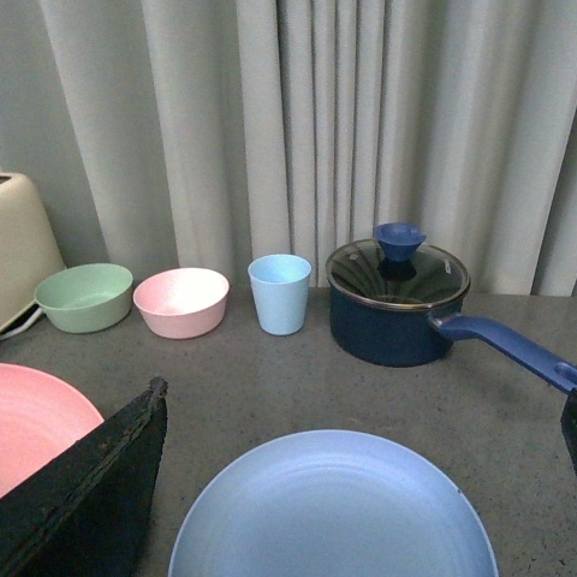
Relative to where the jaws point in the wrist view, the pink plate @ x=6, y=417 is 23.3 cm down.
The side-to-side move that centers the gripper on the pink plate @ x=6, y=417 is 28.6 cm to the left.
In the pointing direction, the distance still to close between the jaws and the pink plate @ x=6, y=417 is 23.0 cm.
